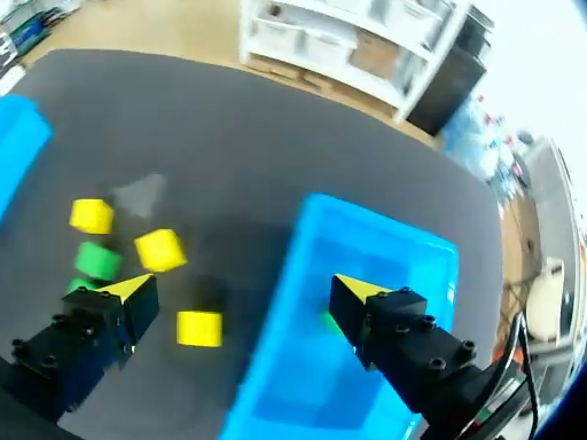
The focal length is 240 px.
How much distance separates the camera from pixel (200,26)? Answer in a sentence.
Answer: That's 1.445 meters.
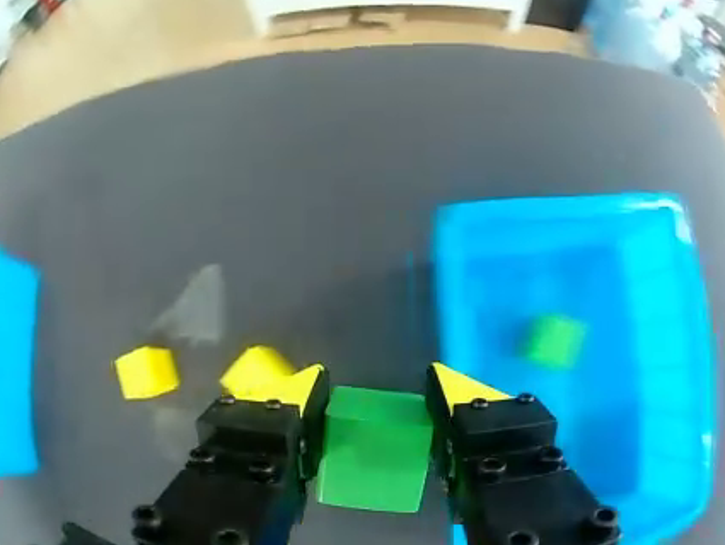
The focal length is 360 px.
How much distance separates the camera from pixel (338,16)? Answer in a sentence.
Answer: That's 1.224 meters.
